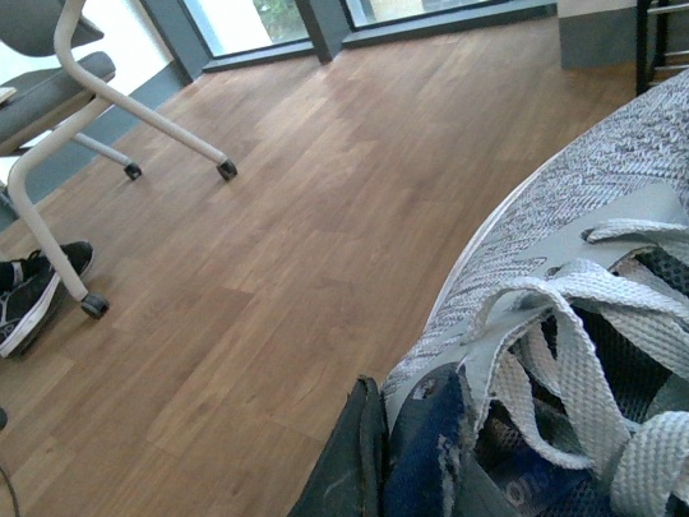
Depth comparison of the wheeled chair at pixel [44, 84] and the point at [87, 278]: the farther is the point at [87, 278].
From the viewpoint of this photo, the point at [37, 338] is 122.7 cm away.
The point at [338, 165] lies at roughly 126.8 cm from the camera.
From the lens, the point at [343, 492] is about 6.6 cm away.
